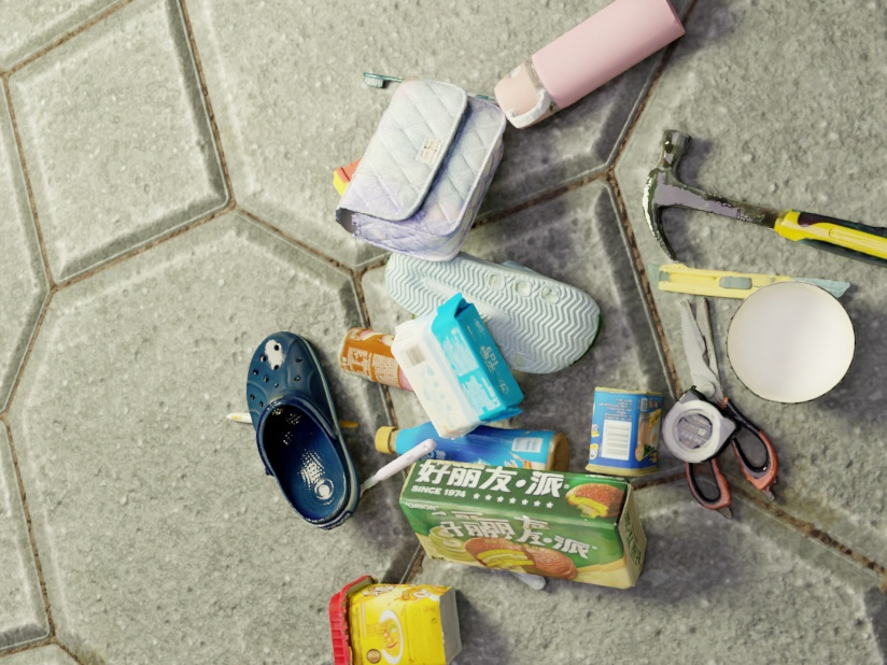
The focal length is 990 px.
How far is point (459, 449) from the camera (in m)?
1.056
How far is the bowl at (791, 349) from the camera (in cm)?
94.4
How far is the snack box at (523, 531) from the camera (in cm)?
103.1
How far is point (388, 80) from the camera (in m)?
1.127
